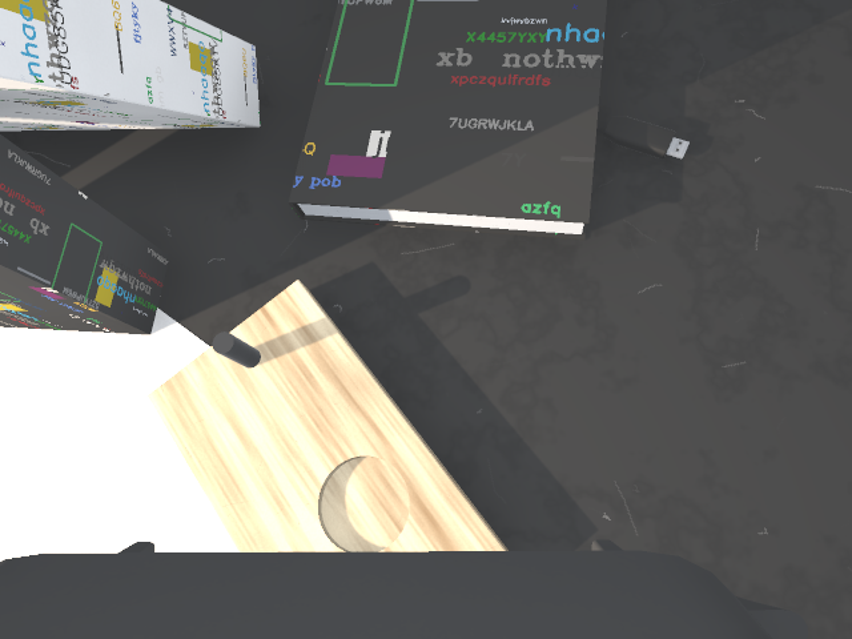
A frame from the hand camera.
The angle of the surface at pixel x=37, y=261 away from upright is 0 deg.
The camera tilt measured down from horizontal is 70 deg.
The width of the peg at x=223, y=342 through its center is 0.8 centimeters.
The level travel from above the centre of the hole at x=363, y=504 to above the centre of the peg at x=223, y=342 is 7.4 centimeters.
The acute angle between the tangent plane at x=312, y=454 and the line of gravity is 90 deg.
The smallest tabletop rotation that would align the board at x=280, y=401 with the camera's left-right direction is 52 deg.
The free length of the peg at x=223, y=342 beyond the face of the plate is 2.3 centimeters.
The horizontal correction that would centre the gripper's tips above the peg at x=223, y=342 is 9.7 centimeters.
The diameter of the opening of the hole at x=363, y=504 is 3.4 centimeters.
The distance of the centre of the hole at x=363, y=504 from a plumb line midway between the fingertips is 2.4 centimeters.
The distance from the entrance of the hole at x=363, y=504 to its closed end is 0.4 centimeters.
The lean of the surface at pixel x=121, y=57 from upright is 0 deg.
